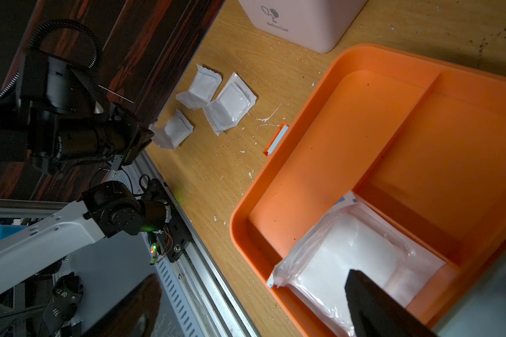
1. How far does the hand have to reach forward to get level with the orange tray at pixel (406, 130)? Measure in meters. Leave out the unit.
0.102
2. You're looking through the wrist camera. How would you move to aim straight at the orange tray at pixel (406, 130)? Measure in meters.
0.132 to the right, 0.043 up
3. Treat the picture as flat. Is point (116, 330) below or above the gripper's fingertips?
below
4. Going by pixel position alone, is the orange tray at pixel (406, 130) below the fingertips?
no
